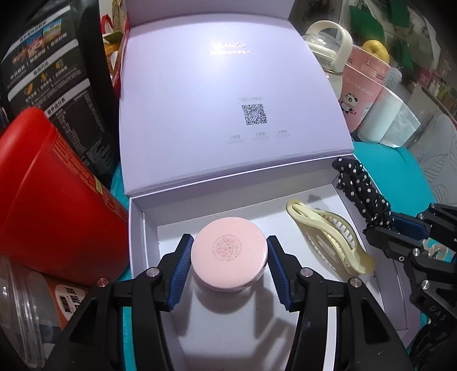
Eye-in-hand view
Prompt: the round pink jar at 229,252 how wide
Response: 4.8 cm

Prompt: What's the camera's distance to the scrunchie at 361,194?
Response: 10.7 cm

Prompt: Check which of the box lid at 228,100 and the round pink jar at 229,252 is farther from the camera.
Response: the box lid

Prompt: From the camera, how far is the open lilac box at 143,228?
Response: 12.7 cm

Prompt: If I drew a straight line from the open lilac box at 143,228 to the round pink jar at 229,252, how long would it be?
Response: 7.3 cm

